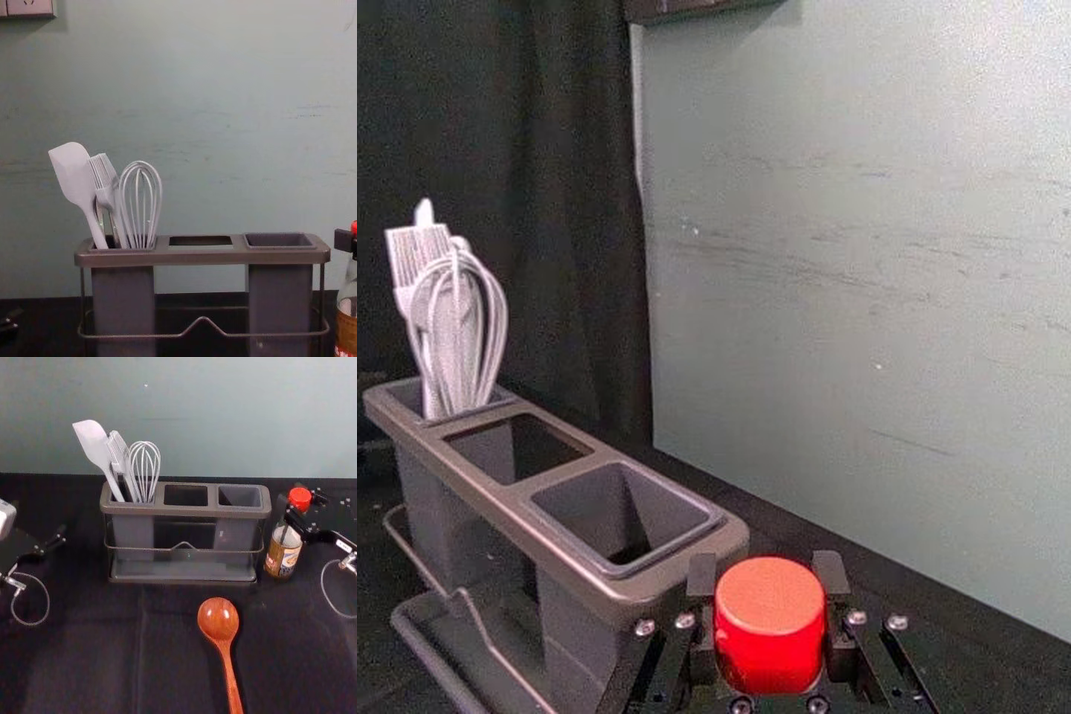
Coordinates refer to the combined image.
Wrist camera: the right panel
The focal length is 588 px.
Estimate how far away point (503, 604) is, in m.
0.38
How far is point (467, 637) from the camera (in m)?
0.35
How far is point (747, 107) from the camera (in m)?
0.79
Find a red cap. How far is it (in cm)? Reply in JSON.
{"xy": [768, 623], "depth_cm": 13.1}
